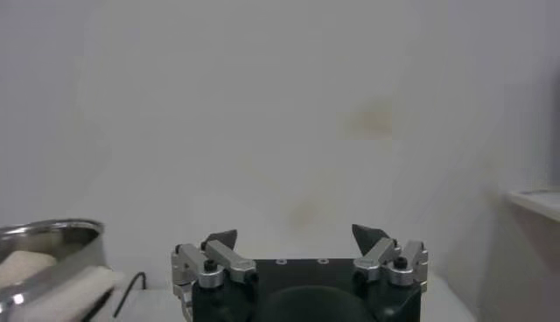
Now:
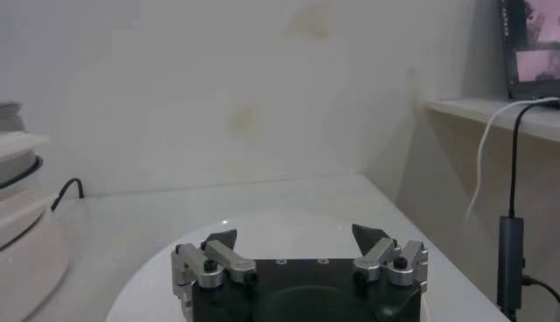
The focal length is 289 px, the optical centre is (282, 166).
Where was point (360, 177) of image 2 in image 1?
[433, 278]
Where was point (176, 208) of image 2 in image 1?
hidden
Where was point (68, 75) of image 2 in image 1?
[144, 177]
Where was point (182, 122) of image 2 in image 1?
[242, 218]
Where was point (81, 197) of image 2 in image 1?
[144, 288]
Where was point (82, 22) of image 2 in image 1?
[160, 132]
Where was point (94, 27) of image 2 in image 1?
[168, 136]
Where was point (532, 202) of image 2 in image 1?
out of view
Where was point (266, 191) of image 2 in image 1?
hidden
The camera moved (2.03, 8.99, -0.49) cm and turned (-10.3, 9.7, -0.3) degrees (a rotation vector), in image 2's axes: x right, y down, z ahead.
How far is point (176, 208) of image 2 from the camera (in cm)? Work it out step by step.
In image 1: hidden, so can't triangulate
Depth by eye: about 54.2 cm
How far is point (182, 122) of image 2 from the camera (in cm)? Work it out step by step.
In image 1: (242, 218)
Lens distortion: small
Corrected for the turn = (242, 218) rotated by (10.3, -9.7, 0.3) degrees = (191, 166)
Parallax in y = 166 - 122 = 44 px
Pixels from centre = 166 - 166 = 0 px
Depth = (focal length * move down - pixels from centre * move ahead) / parallax = (289 * 8.99 - 0 * (-0.49)) / 44 = (2598.11 - 0) / 44 = 2598.11 / 44 = 59.0 cm
